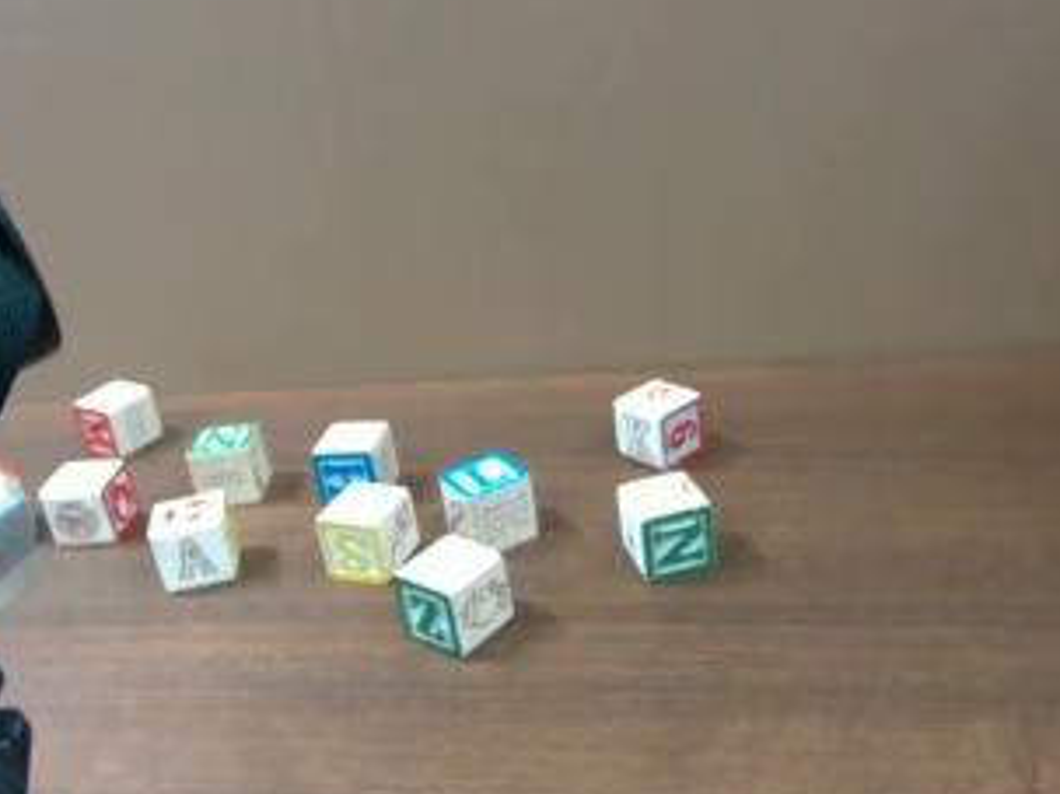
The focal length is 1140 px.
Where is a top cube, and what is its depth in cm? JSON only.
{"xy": [113, 417], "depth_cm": 60.2}
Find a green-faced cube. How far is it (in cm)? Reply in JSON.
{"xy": [229, 463], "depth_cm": 53.9}
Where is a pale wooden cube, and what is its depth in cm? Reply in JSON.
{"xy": [659, 410], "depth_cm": 52.2}
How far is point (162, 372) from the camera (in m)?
0.69
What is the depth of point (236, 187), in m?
0.63
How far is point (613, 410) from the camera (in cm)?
59.5
